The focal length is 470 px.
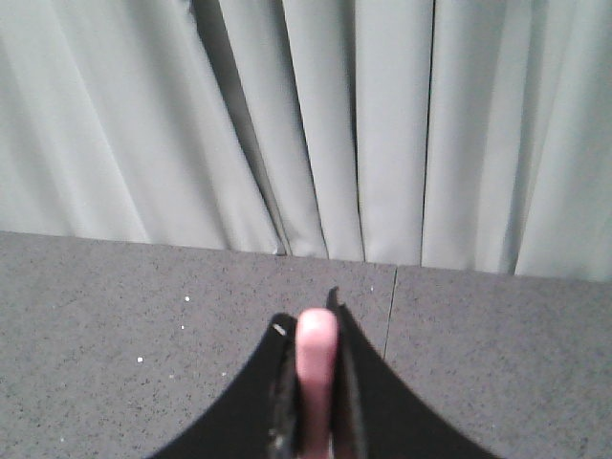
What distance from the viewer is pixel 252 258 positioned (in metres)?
0.64

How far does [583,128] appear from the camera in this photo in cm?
45.9

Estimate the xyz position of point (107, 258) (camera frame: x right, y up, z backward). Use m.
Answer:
(-0.274, -0.056, -0.664)

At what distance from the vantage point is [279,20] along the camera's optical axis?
481mm

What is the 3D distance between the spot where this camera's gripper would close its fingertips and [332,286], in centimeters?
46.3

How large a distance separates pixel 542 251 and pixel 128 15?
1.731 feet

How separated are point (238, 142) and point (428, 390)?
33.0cm

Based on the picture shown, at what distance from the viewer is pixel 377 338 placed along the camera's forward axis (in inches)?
19.63

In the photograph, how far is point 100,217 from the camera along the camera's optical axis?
69.2 cm

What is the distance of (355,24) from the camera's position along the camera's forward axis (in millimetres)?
484

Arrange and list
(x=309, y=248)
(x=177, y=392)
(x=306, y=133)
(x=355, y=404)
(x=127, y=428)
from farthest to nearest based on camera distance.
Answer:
(x=309, y=248)
(x=306, y=133)
(x=177, y=392)
(x=127, y=428)
(x=355, y=404)

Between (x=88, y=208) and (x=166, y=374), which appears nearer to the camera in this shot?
(x=166, y=374)

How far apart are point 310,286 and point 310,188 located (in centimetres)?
12.0

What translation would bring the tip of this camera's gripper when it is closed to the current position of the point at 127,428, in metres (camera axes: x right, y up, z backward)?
(-0.162, -0.158, -0.314)

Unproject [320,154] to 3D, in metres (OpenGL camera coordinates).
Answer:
(0.021, 0.074, -0.542)

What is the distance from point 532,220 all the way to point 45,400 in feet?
1.77

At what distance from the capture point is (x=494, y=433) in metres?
0.40

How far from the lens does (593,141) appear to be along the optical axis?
0.47m

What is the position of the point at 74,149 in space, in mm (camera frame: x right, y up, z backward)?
(-308, 93, -640)

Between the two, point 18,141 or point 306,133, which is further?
point 18,141

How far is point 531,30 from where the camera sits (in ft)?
1.47

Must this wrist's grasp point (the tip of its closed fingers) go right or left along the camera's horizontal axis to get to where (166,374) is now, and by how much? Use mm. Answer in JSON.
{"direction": "left", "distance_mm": 141}

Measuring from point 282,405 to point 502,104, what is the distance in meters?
0.48

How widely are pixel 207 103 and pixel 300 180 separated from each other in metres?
0.14

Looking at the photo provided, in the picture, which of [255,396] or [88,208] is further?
[88,208]

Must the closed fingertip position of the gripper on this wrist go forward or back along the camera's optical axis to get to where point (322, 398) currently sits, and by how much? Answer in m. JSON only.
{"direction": "back", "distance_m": 0.024}

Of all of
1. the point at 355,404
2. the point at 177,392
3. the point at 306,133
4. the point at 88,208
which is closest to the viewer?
the point at 355,404
